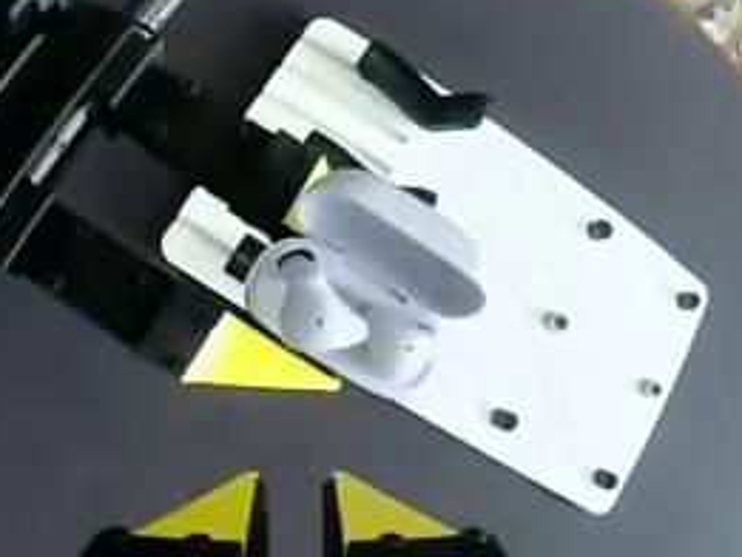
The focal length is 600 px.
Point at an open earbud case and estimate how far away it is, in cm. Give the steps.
Position in the image: (376, 271)
Edges: (316, 359), (425, 206)
Apparent span = √((425 - 316)² + (359 - 206)²) = 188 px
True span ≈ 4.2 cm
Depth = focal length · true span / apparent span = 600 · 4.2 / 188 = 13.4 cm
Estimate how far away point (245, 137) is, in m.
0.15
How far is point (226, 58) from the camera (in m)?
0.31
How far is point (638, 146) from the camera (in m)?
0.34
